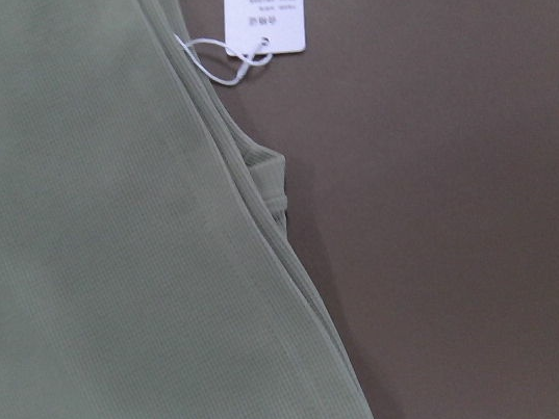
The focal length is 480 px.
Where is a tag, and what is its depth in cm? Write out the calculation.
Pixel: (264, 12)
Edge pixels: (224, 19), (304, 17)
Span in the image = sqrt((304 - 224)**2 + (19 - 17)**2) = 80 px
True span ~ 4.1 cm
Depth = focal length * true span / span in the image = 480 * 4.1 / 80 = 24.6 cm
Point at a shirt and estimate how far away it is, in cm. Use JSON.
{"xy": [70, 241], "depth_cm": 24.5}
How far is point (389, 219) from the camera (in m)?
0.236
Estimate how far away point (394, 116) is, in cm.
23.8
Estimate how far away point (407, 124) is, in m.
0.238
